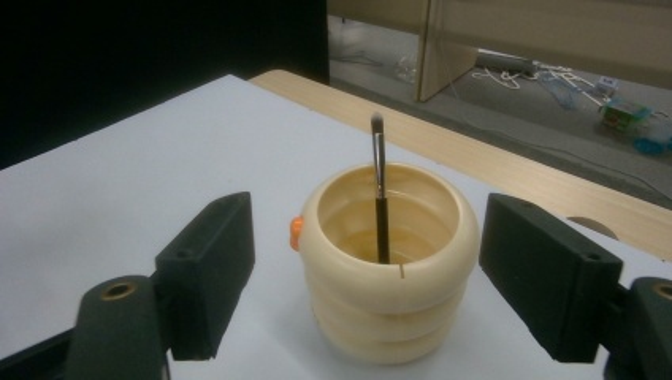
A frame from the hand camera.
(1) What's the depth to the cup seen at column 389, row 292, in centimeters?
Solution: 16.7 cm
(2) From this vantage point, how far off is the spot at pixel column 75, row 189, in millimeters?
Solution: 381 mm
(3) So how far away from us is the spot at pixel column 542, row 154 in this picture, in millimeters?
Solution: 1504 mm
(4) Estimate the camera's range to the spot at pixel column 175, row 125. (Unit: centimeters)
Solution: 47.0 cm
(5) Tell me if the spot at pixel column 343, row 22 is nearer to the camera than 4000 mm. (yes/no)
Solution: yes
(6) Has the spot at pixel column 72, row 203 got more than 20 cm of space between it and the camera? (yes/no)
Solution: yes
